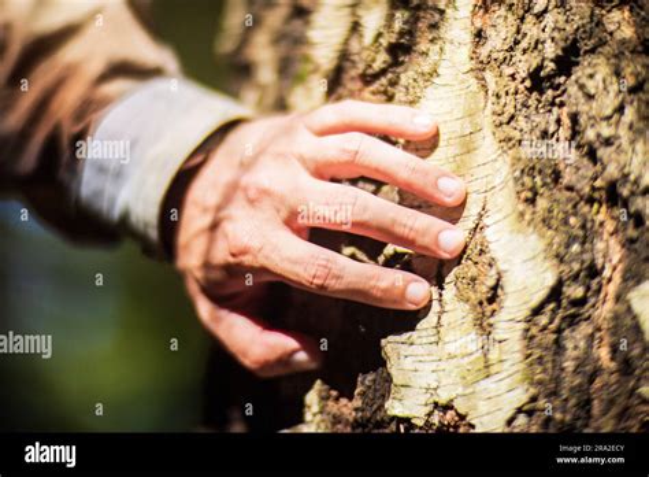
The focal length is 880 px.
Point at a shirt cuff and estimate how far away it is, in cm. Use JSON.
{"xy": [147, 151], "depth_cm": 47.5}
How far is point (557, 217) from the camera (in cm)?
40.3
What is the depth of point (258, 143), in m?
0.453
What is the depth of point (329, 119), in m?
0.426
